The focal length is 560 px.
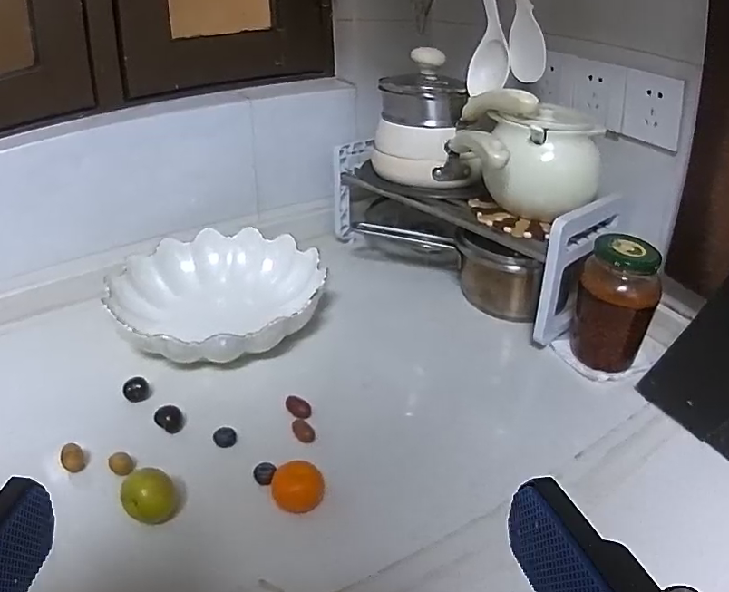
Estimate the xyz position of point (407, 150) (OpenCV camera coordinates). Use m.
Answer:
(0.062, -0.200, 0.750)

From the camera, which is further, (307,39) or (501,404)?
(307,39)

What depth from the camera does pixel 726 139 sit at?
1.692 feet

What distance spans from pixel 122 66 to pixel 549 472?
766mm

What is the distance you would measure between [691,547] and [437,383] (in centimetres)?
32.9

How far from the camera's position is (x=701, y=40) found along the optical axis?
20.43 inches

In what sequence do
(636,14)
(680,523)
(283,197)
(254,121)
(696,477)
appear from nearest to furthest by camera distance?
(680,523)
(696,477)
(636,14)
(254,121)
(283,197)

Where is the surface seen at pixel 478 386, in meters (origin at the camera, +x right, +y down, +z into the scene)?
(0.128, 0.100, 0.610)

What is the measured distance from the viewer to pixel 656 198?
0.650m

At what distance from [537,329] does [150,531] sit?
475 millimetres

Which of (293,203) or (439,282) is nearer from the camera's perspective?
(439,282)

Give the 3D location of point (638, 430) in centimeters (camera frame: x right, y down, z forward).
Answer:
(30.2, 14.0, 54.3)

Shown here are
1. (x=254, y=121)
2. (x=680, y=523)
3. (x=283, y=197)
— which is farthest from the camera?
(x=283, y=197)

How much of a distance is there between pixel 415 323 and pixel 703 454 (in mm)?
394

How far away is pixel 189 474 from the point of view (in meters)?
0.480

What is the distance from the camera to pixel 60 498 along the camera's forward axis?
0.437 meters

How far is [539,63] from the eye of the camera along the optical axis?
2.083 ft

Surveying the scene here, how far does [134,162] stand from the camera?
0.731 m

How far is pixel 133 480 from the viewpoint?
0.420 m

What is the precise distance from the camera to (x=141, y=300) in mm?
703

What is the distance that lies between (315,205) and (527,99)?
0.439 meters

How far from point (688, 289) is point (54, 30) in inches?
36.49

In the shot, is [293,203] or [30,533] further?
[293,203]
